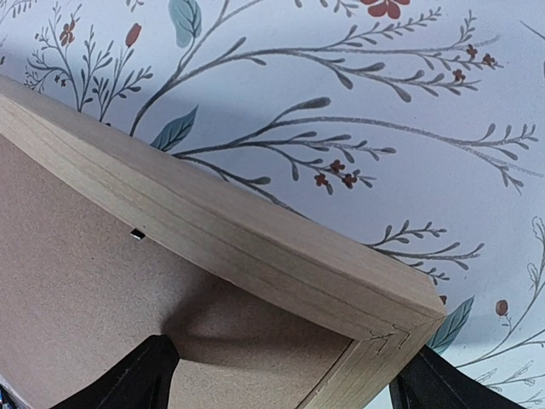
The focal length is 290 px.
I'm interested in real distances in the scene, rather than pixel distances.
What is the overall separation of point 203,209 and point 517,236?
0.104m

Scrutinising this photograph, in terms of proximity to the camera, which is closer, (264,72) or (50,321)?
(264,72)

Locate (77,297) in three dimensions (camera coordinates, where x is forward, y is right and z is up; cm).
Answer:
(10.8, -9.1, -4.3)

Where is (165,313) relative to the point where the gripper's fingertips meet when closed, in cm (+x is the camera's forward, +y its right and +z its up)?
(0.6, -4.2, 1.1)

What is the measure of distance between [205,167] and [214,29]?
0.048 metres

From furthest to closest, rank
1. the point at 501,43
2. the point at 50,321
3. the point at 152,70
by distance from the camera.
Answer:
the point at 50,321, the point at 152,70, the point at 501,43

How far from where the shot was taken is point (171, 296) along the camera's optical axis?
3.83 inches

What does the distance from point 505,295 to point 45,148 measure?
0.179 m

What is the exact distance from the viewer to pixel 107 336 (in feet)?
0.352

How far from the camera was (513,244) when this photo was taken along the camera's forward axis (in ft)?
0.255

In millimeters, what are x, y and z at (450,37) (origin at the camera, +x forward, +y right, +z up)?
(69, 55, 51)

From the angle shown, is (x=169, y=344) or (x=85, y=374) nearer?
(x=169, y=344)

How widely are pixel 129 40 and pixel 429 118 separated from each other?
0.369 feet

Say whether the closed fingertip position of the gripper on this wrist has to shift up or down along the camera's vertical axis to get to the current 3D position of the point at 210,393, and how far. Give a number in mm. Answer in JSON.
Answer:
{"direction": "down", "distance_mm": 28}

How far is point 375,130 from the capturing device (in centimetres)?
8.2

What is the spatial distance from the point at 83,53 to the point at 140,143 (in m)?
0.059

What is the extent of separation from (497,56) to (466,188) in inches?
1.80

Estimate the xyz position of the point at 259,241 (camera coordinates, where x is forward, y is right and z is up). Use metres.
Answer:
(0.070, -0.004, -0.009)

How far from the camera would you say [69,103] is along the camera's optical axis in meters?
0.106

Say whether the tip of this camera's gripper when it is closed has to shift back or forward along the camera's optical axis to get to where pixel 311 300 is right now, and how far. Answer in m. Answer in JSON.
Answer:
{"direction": "back", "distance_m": 0.023}

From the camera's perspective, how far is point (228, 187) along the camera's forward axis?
0.091 meters

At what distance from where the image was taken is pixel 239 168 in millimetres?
94

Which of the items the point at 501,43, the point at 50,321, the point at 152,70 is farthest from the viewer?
the point at 50,321

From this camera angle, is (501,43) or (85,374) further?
(85,374)

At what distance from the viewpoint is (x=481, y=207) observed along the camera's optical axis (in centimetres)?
7.9

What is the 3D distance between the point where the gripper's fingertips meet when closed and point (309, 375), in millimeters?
16

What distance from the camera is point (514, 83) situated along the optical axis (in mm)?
66
